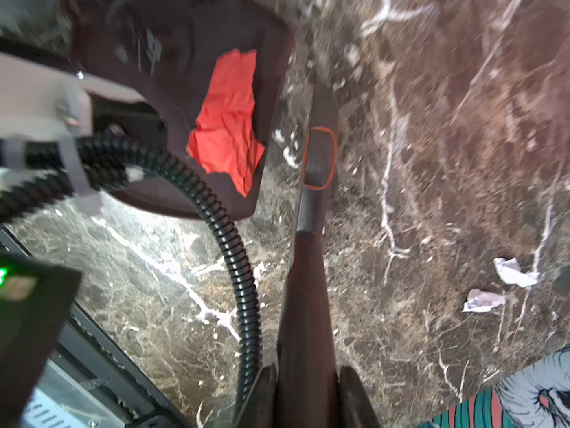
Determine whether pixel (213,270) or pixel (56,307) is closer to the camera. Pixel (56,307) is the nearer one.
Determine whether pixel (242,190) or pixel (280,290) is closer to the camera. Pixel (242,190) is the nearer one.
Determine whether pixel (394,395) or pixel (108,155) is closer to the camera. Pixel (108,155) is the nearer one.
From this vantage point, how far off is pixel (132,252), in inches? Roughly 11 inches from the viewpoint.
